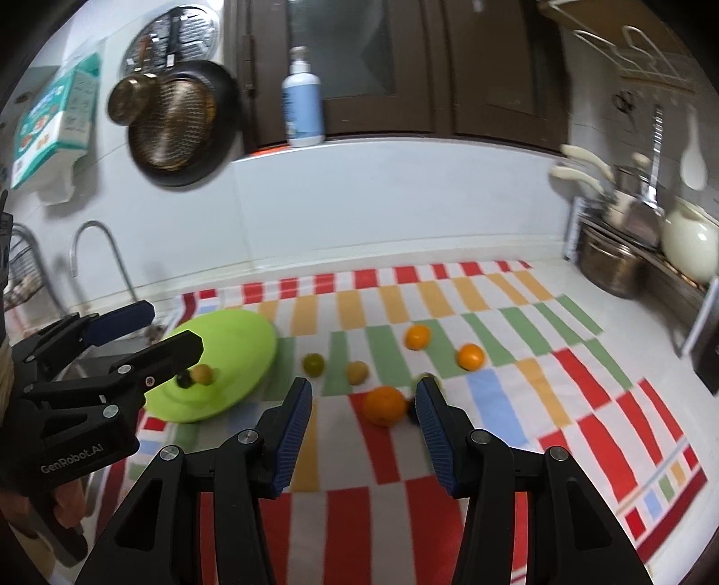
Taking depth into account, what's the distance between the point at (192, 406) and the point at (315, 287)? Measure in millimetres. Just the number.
295
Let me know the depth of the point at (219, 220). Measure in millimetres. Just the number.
423
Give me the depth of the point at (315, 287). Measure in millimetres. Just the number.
489
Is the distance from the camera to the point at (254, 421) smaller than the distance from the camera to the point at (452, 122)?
yes
